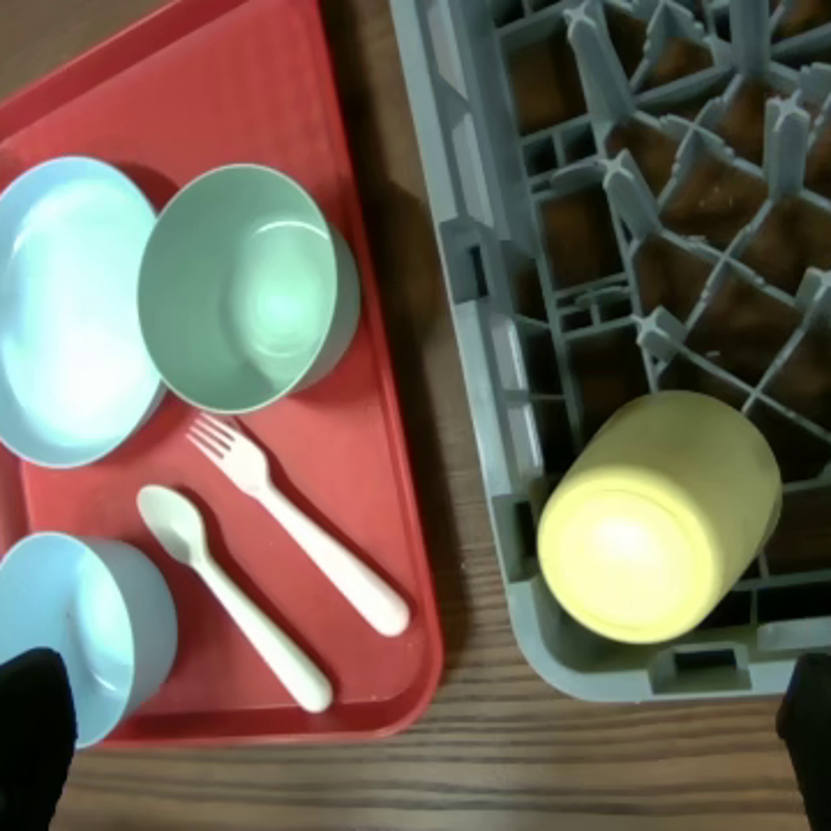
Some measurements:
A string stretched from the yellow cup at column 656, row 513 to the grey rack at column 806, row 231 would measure 15 centimeters.
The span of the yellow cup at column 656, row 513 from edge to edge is 6 centimeters.
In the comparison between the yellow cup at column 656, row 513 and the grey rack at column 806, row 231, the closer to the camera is the yellow cup.
